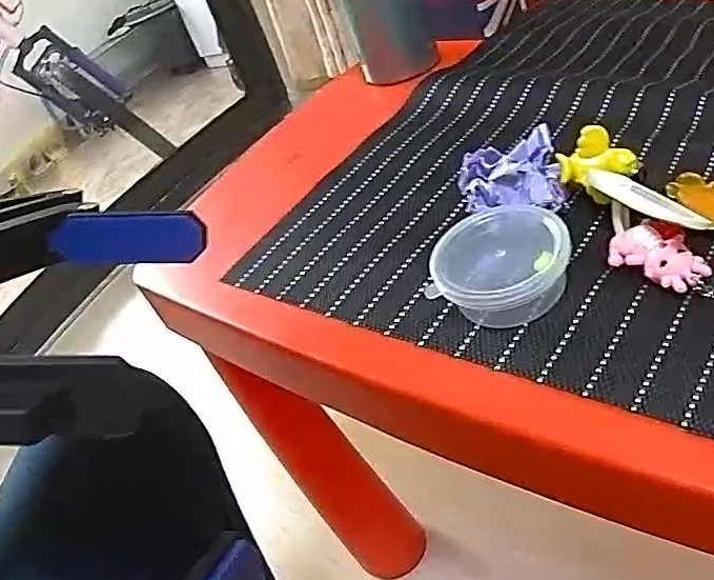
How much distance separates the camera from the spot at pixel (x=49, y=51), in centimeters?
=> 157.8 centimeters.
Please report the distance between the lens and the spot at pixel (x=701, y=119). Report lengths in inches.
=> 12.8 inches.
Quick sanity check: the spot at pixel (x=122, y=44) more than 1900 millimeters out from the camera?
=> Yes.
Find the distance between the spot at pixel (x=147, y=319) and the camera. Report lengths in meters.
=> 1.362 meters.
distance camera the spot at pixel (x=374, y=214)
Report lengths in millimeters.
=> 376 millimeters.
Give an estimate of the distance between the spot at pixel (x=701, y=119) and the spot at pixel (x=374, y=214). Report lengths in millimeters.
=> 198 millimeters.
